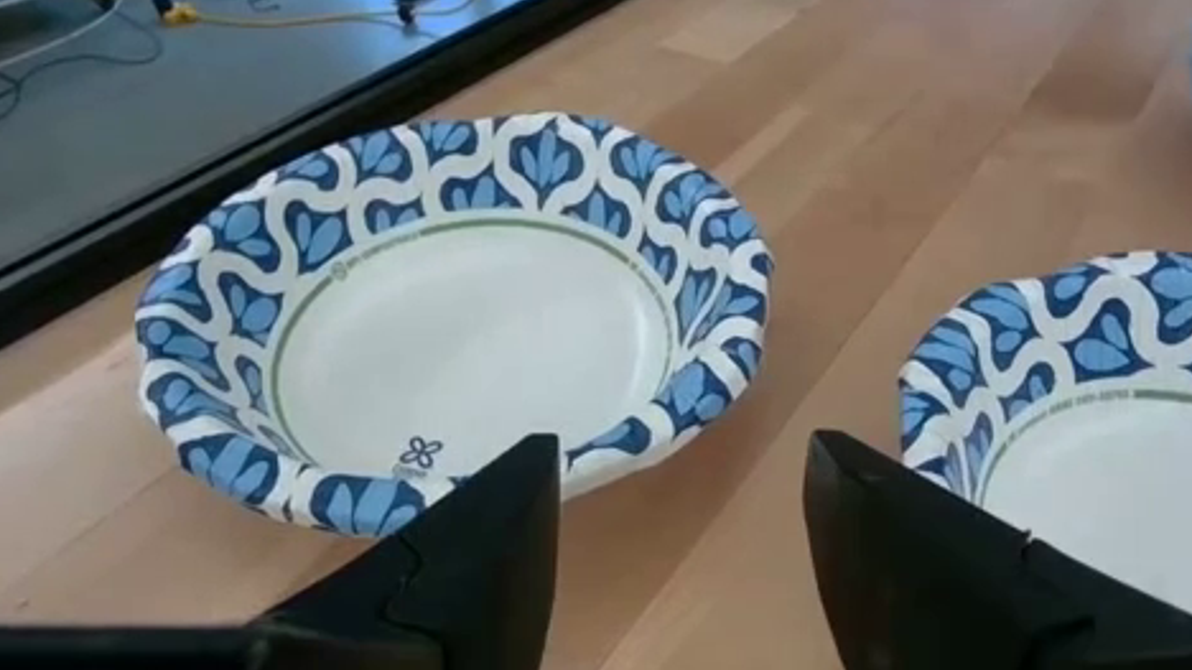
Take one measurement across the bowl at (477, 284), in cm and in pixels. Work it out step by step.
Real size ≈ 17.1 cm
Opposite edges: (142, 381), (768, 252)
Apparent size = √((768 - 142)² + (381 - 252)²) = 639 px
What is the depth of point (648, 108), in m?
0.385
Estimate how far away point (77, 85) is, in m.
1.900
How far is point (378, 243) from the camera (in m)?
0.293
